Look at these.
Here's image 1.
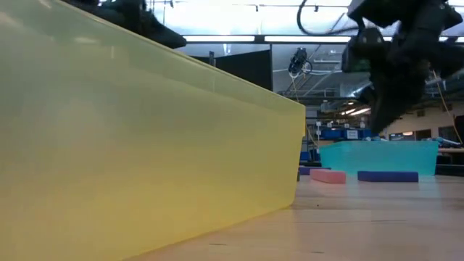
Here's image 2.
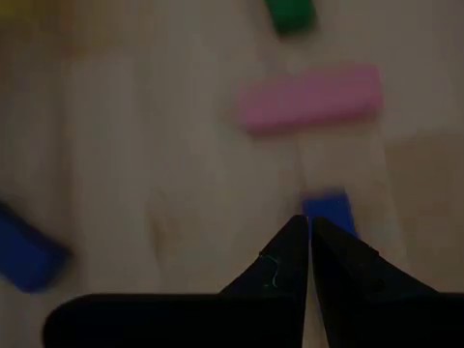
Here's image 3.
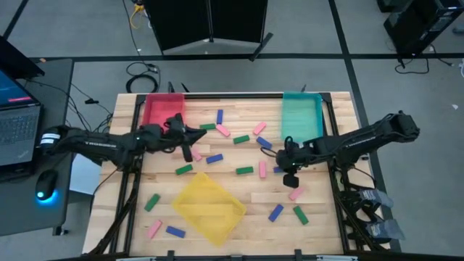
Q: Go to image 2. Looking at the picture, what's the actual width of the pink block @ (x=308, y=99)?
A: 3.1 cm
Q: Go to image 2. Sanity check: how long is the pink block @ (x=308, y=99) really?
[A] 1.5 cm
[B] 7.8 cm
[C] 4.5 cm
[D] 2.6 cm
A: B
